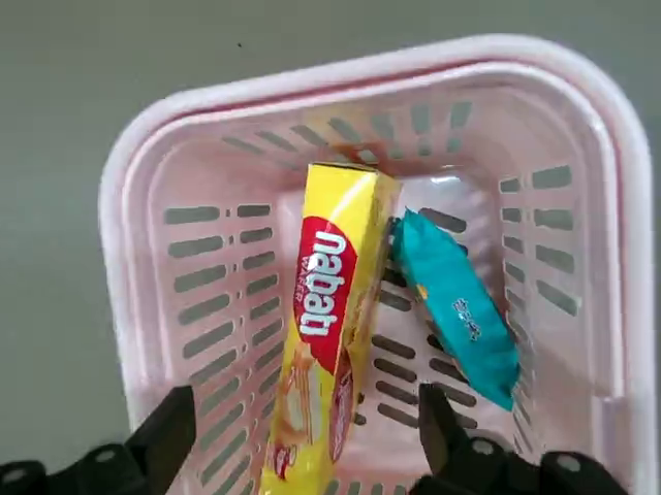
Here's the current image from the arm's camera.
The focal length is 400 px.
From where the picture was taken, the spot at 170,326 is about 187 mm away.
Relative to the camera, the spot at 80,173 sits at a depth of 346 mm.
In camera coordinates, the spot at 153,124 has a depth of 157 mm.
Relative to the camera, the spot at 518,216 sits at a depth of 215 mm.
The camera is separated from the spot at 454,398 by 293 mm.
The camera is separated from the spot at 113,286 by 169 mm.
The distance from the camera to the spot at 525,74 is 124 mm.
